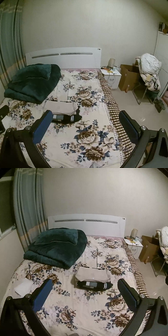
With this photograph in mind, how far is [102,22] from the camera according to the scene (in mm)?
1292

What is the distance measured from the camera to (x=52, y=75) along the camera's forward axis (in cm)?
123.8

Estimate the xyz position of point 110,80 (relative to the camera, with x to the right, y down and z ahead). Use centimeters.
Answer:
(59.3, -8.4, 171.5)

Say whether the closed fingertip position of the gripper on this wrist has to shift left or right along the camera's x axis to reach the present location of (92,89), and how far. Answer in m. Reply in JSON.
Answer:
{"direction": "right", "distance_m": 0.121}

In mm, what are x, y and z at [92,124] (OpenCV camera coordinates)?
(81, 399, 717)

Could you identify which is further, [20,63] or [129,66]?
[129,66]

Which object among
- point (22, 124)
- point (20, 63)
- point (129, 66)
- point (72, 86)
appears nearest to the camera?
point (22, 124)

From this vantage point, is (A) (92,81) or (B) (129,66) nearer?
(A) (92,81)

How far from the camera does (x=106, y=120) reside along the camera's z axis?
0.75 metres

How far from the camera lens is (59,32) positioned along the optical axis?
53.82 inches

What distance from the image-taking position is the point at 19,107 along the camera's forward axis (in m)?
0.77

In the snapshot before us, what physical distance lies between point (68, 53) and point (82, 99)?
1.10 metres

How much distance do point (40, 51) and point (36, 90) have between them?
1135mm

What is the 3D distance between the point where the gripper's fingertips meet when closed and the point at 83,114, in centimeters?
74.7

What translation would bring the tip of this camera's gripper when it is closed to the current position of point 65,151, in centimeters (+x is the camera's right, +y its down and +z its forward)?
(-16.6, 52.9, 34.9)

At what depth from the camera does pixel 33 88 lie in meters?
0.88

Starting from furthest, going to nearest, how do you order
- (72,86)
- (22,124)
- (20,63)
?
(20,63) → (72,86) → (22,124)

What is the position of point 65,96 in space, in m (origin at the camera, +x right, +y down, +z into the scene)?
(-0.251, 0.172, 1.021)

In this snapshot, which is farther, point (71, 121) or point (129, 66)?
point (129, 66)

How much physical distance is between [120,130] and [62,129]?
1.884ft

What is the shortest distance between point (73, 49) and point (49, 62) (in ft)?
2.06

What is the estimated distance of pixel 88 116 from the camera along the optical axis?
797 millimetres

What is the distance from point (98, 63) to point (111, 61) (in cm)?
31.1

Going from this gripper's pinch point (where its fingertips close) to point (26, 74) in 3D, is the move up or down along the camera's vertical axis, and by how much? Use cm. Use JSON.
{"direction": "up", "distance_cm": 20.2}

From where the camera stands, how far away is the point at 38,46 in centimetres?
147.1

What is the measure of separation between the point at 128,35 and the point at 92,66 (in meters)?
1.22

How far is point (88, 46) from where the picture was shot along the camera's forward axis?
62.76 inches
